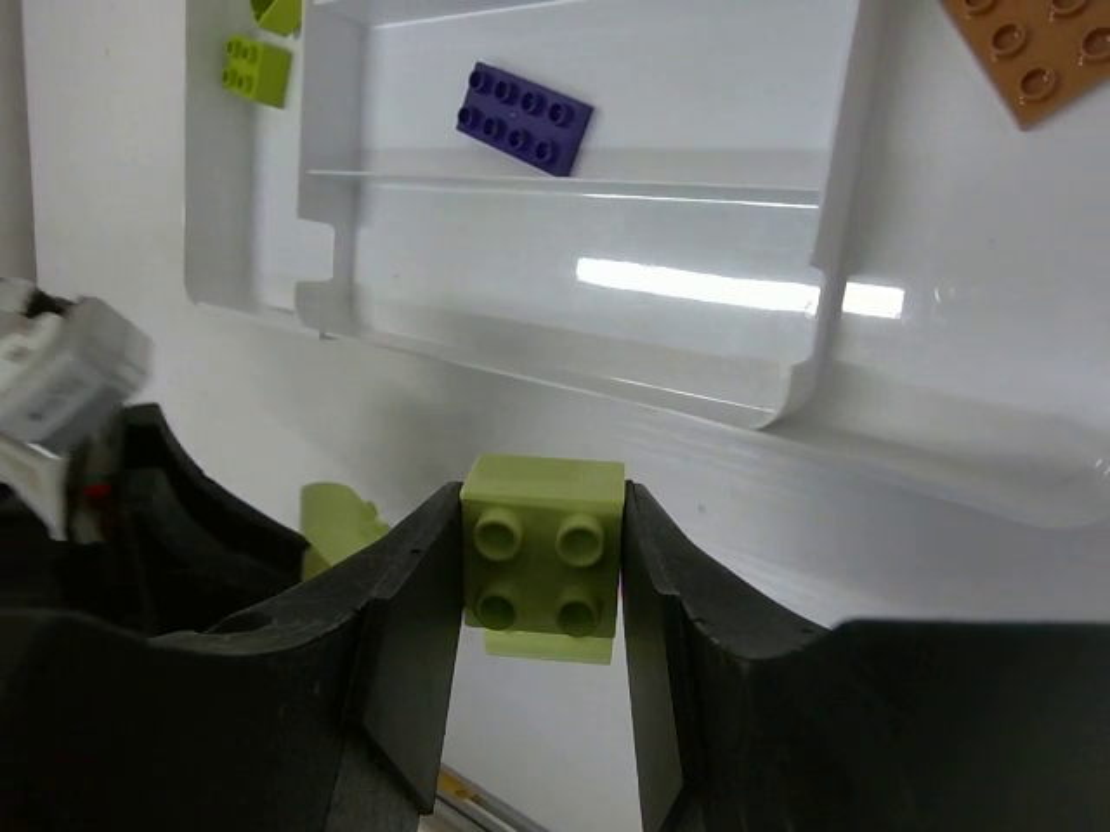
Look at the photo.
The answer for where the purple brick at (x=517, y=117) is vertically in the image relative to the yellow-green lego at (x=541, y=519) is up.
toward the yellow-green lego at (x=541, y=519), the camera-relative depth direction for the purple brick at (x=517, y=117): closer
